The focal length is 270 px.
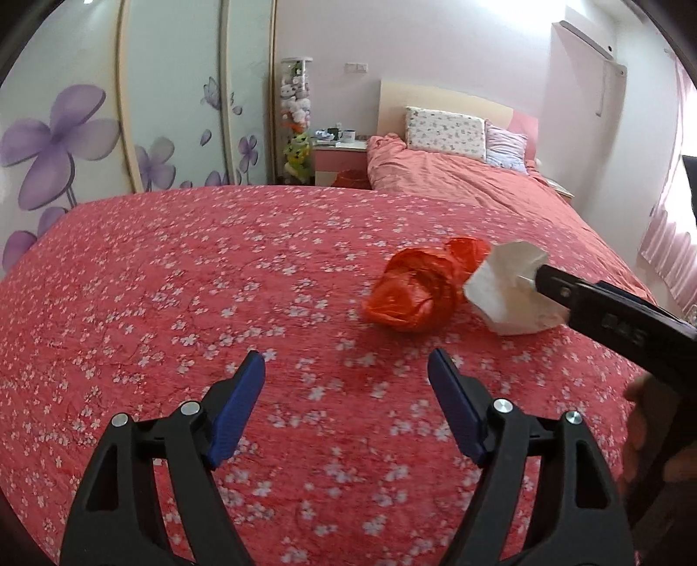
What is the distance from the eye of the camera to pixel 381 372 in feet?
0.590

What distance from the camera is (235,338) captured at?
7.59 inches

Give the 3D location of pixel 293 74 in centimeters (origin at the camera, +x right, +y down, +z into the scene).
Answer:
(-40.5, -160.2, 155.9)

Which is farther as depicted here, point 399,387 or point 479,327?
point 479,327

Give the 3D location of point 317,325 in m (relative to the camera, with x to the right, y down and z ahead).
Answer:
(-0.022, 0.032, 0.209)

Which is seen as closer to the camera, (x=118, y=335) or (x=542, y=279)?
(x=542, y=279)

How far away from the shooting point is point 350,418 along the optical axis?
0.154 m

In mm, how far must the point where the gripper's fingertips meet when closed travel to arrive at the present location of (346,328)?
78

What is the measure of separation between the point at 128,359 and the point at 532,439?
0.847 feet

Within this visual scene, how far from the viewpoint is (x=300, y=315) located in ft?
0.707

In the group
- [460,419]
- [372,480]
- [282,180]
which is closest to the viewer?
[460,419]

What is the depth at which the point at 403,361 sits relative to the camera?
18.8 centimetres

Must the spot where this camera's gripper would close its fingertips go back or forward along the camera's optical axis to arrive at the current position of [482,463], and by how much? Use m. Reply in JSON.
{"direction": "back", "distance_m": 0.076}

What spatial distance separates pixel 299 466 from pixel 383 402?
0.068 metres

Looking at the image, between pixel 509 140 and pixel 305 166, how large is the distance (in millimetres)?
1764

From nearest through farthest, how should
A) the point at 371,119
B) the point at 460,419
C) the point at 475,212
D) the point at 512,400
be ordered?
the point at 460,419 → the point at 512,400 → the point at 475,212 → the point at 371,119

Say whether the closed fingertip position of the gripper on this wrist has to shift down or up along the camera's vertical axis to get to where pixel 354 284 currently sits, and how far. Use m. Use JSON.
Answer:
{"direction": "up", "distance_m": 0.035}

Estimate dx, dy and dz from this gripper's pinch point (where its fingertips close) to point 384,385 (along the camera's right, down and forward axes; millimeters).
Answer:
(26, 34, 42)

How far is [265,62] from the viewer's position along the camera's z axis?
1.460 metres

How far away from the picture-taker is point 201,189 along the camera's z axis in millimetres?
419

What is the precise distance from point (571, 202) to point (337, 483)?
2867 mm

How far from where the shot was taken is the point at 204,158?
1.161 metres

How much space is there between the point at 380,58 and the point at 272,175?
1.410 m

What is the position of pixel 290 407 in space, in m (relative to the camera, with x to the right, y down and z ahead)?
(-0.035, 0.078, 0.156)

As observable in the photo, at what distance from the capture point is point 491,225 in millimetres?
366

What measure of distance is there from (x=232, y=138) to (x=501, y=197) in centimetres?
158.5

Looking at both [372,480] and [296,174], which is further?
[296,174]
